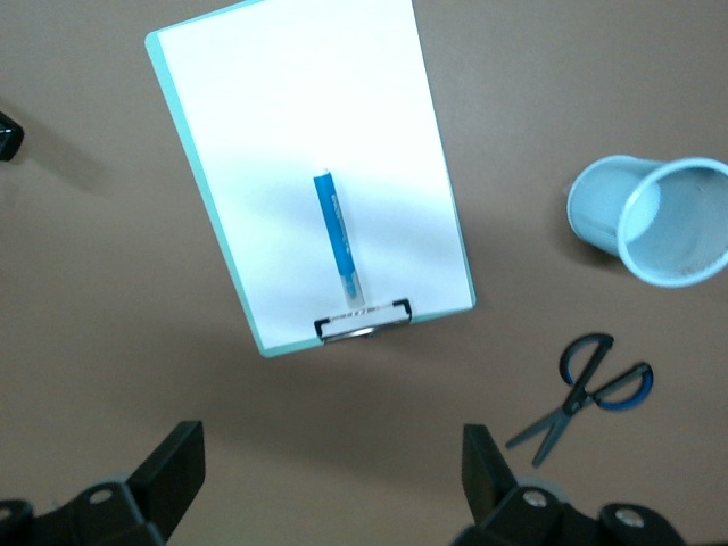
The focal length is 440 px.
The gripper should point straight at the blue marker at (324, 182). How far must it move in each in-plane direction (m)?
left by 0.024m, up by 0.114m
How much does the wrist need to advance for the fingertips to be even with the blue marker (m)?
0.239m
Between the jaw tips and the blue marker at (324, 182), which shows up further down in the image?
the jaw tips
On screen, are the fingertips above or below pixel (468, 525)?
above
